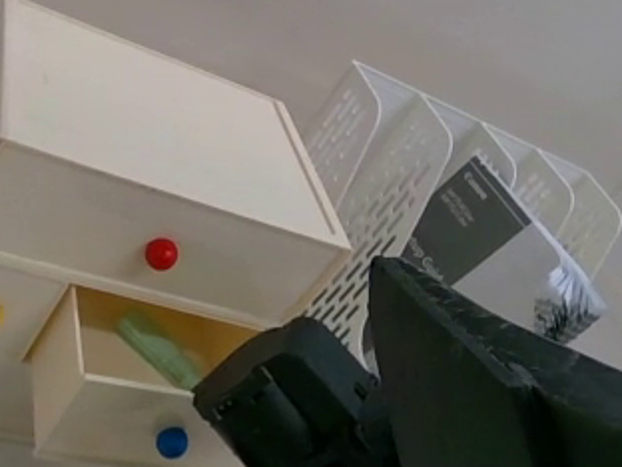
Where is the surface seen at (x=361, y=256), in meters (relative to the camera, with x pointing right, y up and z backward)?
(0.044, -0.020, -0.733)

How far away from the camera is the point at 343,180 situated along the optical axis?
25.95 inches

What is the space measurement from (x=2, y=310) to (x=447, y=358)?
39.3cm

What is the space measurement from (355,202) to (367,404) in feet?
1.359

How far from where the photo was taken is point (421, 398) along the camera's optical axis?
0.396 ft

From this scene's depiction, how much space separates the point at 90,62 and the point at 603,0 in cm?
61.8

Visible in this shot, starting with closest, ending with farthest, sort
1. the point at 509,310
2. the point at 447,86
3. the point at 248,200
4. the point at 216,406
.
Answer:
the point at 216,406 < the point at 248,200 < the point at 509,310 < the point at 447,86

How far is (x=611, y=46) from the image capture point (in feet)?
3.035

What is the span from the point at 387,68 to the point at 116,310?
44.5cm

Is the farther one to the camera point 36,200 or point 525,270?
point 525,270

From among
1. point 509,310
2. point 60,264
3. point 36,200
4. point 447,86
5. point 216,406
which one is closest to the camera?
point 216,406

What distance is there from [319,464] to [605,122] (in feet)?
2.519

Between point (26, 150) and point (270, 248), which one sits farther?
point (270, 248)

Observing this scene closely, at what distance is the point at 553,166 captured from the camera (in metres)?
0.807

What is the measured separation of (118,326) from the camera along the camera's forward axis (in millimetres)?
536

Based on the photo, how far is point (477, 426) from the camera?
0.323 ft

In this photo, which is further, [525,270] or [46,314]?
[525,270]

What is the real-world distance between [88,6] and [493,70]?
454 millimetres

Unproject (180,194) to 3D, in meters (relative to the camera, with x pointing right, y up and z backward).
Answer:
(-0.073, 0.022, -0.429)

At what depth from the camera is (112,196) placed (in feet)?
1.356

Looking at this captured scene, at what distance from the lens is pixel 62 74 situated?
0.449 meters

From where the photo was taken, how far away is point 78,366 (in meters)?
0.415

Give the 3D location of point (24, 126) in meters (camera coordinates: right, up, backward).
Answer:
(-0.149, 0.055, -0.388)
